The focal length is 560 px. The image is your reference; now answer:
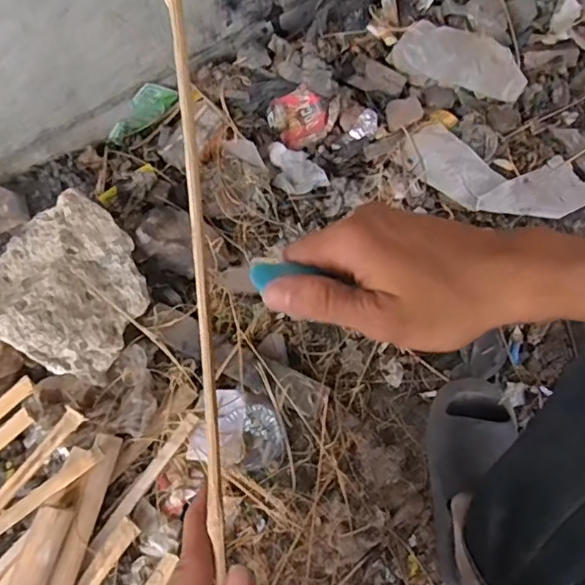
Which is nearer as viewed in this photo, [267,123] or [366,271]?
[366,271]

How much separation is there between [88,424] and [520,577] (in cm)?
55.8

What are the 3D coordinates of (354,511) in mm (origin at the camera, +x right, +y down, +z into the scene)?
(81, 283, 713)

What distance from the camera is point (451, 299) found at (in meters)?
0.281

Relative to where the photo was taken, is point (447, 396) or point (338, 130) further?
point (338, 130)

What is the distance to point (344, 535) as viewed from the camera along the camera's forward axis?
700 mm

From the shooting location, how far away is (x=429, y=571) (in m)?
0.709

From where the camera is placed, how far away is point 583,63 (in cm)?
97.6

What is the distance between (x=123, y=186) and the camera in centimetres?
88.4

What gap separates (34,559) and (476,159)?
846 millimetres

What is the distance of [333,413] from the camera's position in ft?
2.521

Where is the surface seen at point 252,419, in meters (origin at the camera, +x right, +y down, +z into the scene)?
(-0.055, 0.178, 0.779)

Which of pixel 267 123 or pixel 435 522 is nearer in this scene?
pixel 435 522

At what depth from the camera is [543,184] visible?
898mm

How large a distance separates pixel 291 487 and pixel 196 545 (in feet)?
1.505

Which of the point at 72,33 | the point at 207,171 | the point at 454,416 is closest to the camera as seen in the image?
the point at 454,416

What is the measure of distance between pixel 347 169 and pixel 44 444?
0.611 m

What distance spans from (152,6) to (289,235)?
37.0 cm

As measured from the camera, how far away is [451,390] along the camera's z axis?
74.4cm

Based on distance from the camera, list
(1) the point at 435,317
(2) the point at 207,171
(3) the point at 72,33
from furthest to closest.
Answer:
1. (2) the point at 207,171
2. (3) the point at 72,33
3. (1) the point at 435,317

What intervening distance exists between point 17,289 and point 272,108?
1.598 feet

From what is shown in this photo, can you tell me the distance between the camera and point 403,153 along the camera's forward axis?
94.1 centimetres

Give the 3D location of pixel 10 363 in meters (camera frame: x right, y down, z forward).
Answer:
(-0.399, 0.103, 0.812)
